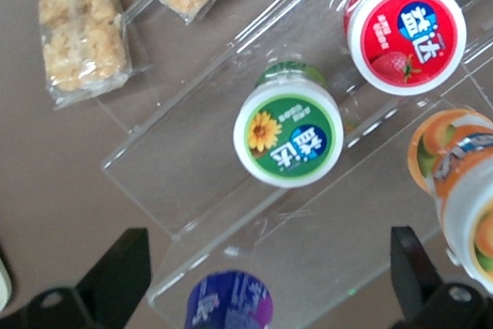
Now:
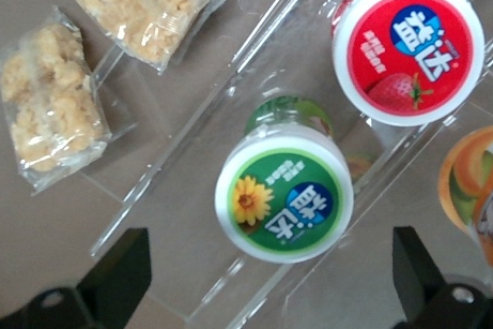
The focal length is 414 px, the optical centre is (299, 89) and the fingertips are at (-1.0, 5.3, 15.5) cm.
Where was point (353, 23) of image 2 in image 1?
[371, 6]
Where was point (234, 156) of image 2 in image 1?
[256, 95]
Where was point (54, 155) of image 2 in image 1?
[80, 78]
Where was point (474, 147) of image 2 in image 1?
[442, 121]
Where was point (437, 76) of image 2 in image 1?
[426, 60]
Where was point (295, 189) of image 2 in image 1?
[300, 128]
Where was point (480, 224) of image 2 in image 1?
[437, 172]
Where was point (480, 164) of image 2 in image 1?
[444, 133]
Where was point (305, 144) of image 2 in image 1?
[313, 94]
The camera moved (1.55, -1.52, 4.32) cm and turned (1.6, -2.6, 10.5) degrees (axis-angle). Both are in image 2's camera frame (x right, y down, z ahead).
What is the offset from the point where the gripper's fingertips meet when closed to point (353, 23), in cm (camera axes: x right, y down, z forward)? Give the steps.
Match in image 1: (371, 6)
Lens distortion: small
Corrected for the turn = (371, 6) rotated by (-1.6, 2.6, -10.5) degrees = (375, 4)
Parallax in x = 375 - 353 = 22 px
Pixels from centre = 375 - 299 = 76 px
Depth = (focal length × move right - pixels from centre × move ahead) / parallax = (414 × 1.55 - 76 × 4.32) / 22 = (641.7 - 328.32) / 22 = 313.38 / 22 = 14.2 cm
Right of the camera = (x - centre x) × depth / focal length = (353 - 299) × 14.2 / 414 = 1.9 cm
Down from the camera = (y - centre y) × depth / focal length = (23 - 89) × 14.2 / 414 = -2.3 cm
From the fingertips = (right, down, depth) - fingertips = (1.9, -2.3, 14.2) - (-1.0, 5.3, 15.5) = (2.9, -7.6, -1.3) cm
Between the fingers? no
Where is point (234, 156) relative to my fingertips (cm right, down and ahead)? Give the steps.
Match in image 1: (256, 95)
Lens distortion: small
Corrected for the turn = (256, 95) rotated by (-1.6, 2.6, -10.5) degrees = (278, 112)
Parallax in x = 278 - 234 = 44 px
Pixels from centre = 278 - 299 = -21 px
Depth = (focal length × move right - pixels from centre × move ahead) / parallax = (414 × 1.55 - (-21) × 4.32) / 44 = (641.7 - (-90.72)) / 44 = 732.42 / 44 = 16.6 cm
Right of the camera = (x - centre x) × depth / focal length = (234 - 299) × 16.6 / 414 = -2.6 cm
Down from the camera = (y - centre y) × depth / focal length = (156 - 89) × 16.6 / 414 = 2.7 cm
From the fingertips = (right, down, depth) - fingertips = (-2.6, 2.7, 16.6) - (-1.0, 5.3, 15.5) = (-1.6, -2.6, 1.1) cm
Between the fingers? no
